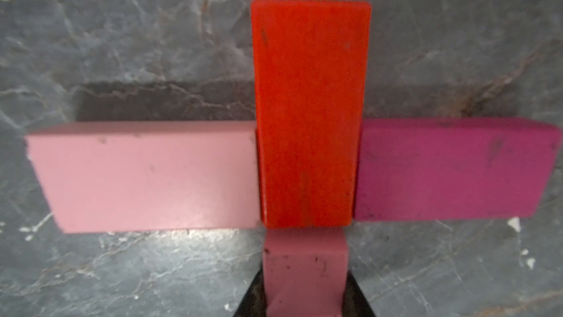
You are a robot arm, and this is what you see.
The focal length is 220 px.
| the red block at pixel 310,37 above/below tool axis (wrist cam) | up: 0.087 metres |
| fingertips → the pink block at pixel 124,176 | 0.076 metres |
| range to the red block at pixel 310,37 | 0.052 metres |
